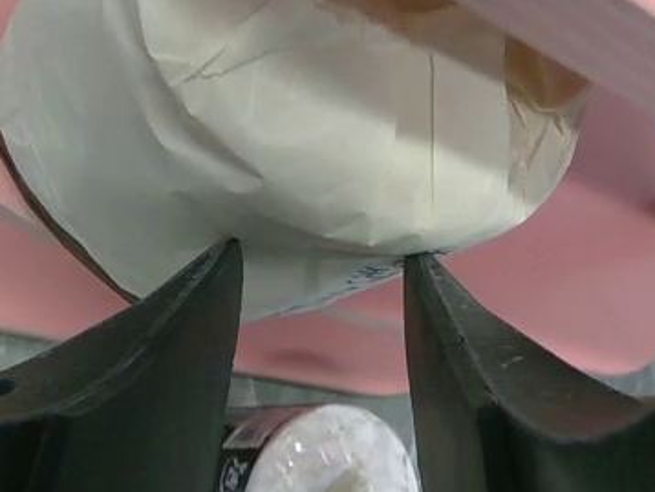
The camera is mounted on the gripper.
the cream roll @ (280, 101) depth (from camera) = 12 centimetres
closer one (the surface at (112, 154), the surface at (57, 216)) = The surface at (112, 154)
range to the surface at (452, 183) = 13 centimetres
